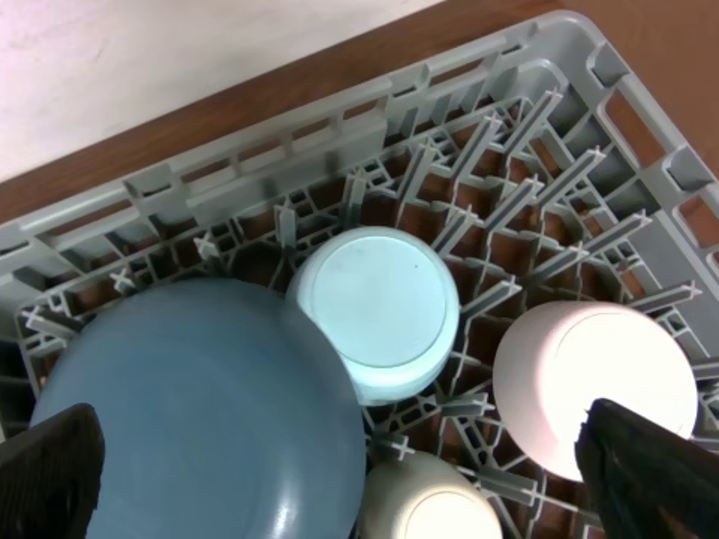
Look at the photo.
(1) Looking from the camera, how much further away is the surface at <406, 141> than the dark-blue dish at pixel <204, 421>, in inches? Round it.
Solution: The gap is 7 inches.
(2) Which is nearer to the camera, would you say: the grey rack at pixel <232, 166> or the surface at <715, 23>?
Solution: The grey rack at pixel <232, 166> is the nearer one.
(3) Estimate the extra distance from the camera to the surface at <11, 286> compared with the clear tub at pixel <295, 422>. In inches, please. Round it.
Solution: I can't answer that: there isn't a clear tub in the photo.
